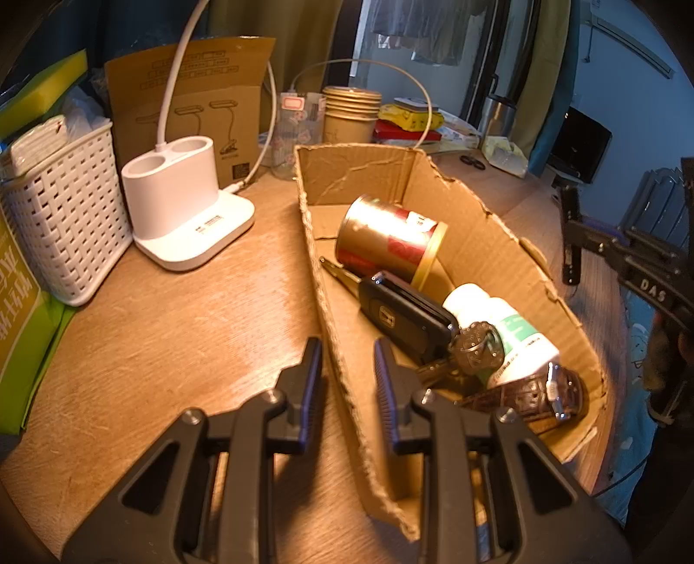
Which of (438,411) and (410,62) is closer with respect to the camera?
(438,411)

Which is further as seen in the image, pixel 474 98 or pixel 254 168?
pixel 474 98

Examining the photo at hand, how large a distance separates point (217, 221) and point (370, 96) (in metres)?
0.218

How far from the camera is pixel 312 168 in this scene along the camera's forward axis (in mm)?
227

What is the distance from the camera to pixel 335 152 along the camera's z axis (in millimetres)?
221

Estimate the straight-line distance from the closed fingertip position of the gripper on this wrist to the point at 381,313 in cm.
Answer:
3.3

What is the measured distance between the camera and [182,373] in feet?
0.413

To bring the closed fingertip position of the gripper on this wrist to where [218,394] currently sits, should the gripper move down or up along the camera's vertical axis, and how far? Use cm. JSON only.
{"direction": "down", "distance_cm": 2.6}

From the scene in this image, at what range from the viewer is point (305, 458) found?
0.109 meters

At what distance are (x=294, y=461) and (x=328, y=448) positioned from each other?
0.019m

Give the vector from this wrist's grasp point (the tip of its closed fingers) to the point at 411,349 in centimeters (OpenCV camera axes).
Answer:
(3.8, 0.3, 1.3)

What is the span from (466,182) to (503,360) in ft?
1.194

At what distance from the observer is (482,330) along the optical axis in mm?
117

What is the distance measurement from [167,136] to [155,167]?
4.7cm

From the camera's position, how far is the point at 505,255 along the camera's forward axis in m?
0.151

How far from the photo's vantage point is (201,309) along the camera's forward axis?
0.158 meters

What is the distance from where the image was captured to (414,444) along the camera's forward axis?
0.213 feet

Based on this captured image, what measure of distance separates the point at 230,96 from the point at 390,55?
89.11 inches

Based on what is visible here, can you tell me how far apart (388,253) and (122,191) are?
8.82 inches

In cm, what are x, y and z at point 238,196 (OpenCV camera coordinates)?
(-11.2, -9.0, 25.8)

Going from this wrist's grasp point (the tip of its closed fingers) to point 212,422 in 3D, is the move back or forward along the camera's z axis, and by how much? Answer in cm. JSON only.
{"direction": "back", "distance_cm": 6.2}

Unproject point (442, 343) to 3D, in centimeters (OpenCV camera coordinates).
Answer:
(4.9, 3.1, 12.4)

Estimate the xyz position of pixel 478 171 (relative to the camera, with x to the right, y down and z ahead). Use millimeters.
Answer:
(260, -211, 436)

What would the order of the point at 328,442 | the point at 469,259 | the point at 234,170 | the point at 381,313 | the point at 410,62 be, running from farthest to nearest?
the point at 410,62 → the point at 234,170 → the point at 469,259 → the point at 381,313 → the point at 328,442

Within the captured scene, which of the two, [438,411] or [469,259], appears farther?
[469,259]

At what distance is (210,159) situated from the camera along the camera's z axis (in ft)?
0.641

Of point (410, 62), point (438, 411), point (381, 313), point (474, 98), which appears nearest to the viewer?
point (438, 411)
